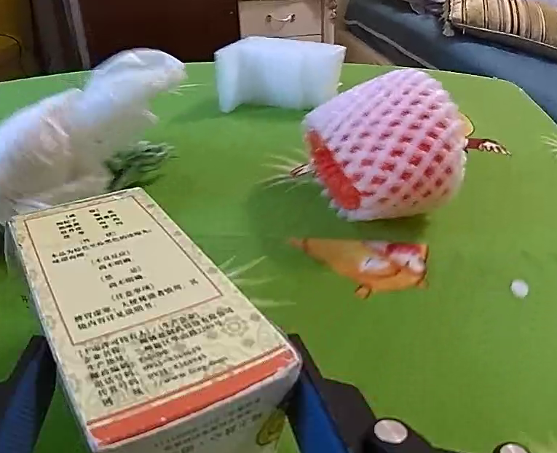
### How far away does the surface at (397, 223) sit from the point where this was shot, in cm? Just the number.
24.3

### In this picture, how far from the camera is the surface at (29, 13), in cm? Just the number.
137.1

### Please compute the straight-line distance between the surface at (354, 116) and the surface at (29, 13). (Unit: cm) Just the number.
167.9

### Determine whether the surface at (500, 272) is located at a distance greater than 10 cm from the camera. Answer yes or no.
yes

